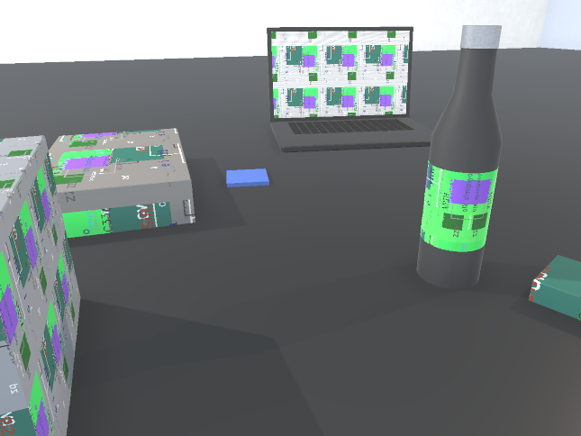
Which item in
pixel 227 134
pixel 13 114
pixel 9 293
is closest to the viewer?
pixel 9 293

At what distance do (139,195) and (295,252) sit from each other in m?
0.20

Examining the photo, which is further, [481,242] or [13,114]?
[13,114]

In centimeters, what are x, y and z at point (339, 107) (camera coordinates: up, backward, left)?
(26.3, -107.1, -11.7)

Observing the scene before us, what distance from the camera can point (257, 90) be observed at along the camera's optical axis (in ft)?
5.26

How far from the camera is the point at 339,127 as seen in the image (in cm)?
100.0

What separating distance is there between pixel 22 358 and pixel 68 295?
0.15 m

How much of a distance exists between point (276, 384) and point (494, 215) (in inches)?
15.63

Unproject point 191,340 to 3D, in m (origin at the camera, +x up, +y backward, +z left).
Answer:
(-0.097, -0.366, 0.079)

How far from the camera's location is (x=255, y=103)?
1.37 meters

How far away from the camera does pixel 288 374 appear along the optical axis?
1.082 feet

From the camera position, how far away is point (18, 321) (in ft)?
0.72

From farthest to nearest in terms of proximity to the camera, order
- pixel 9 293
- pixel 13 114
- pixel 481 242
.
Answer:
pixel 13 114 > pixel 481 242 > pixel 9 293

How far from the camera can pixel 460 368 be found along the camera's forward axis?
1.089 feet

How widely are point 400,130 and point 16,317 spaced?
0.87m

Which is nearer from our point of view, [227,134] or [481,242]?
[481,242]

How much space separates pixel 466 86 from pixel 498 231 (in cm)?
23.5

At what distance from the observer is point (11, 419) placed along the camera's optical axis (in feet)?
0.70

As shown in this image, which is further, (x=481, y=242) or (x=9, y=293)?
(x=481, y=242)

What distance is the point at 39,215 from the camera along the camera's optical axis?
298mm

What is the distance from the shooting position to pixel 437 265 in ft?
1.39

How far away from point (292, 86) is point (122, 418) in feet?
2.85

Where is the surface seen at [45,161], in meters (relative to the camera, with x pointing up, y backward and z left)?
(0.043, -0.347, 0.185)
